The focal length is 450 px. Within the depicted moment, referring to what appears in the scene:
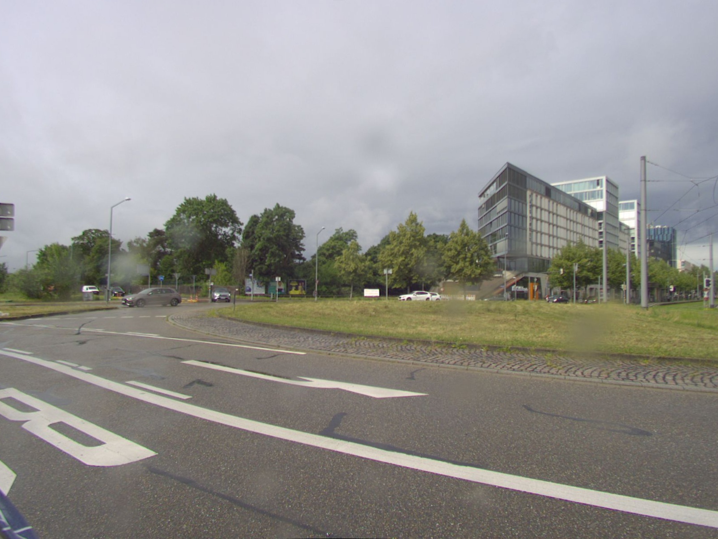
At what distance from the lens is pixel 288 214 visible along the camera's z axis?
76.0 metres

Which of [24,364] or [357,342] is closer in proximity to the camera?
[24,364]

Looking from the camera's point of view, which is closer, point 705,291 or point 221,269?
point 705,291

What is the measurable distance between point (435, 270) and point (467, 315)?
165 ft

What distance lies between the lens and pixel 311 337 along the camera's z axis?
40.2 ft

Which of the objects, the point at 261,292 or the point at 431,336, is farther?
the point at 261,292

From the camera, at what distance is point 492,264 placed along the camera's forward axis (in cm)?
6805

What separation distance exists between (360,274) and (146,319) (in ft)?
155

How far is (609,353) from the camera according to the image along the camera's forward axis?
8766mm

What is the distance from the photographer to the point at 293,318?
58.8 ft

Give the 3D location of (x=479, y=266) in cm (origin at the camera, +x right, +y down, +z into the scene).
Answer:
(1829, -51, 6862)

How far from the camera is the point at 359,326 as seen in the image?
1434 centimetres

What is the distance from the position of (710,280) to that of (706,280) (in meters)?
0.45

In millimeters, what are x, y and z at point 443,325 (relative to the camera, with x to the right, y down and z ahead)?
(2730, 1771, 14742)

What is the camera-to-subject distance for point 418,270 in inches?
2615

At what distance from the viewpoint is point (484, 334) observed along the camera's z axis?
38.4 feet

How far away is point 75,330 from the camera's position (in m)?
14.5

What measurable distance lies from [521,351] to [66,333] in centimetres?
1374

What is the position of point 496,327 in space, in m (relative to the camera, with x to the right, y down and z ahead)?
(4.21, 1.72, 13.86)

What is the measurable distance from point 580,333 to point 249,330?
9.41m

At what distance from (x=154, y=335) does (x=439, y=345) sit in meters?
8.67

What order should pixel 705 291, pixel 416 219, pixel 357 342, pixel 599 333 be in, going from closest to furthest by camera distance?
pixel 357 342, pixel 599 333, pixel 705 291, pixel 416 219

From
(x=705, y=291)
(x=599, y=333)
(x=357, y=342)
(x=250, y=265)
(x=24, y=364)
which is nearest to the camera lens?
(x=24, y=364)
